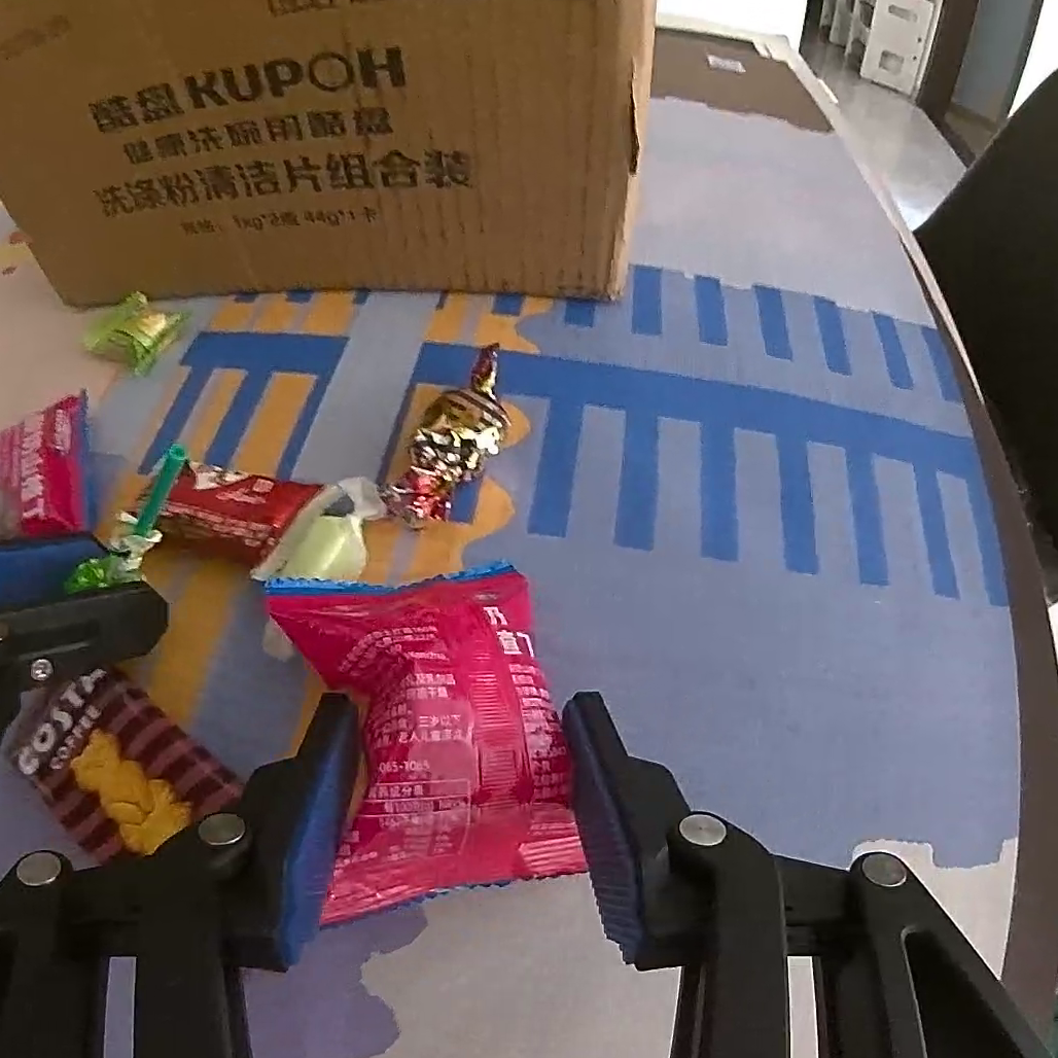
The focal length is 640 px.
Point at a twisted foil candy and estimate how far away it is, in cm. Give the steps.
Position in the image: (459, 431)
Edges: (423, 413), (484, 461)
Size in pixels = sqrt((484 - 423)^2 + (461 - 413)^2) = 78 px
True size ≈ 2.0 cm
Distance from the camera = focal length * true size / size in pixels = 640 * 2.0 / 78 = 16.4 cm
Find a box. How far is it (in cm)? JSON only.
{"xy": [379, 69], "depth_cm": 13.0}
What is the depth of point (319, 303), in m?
0.212
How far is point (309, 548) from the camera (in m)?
0.146
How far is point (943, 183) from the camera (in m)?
1.563
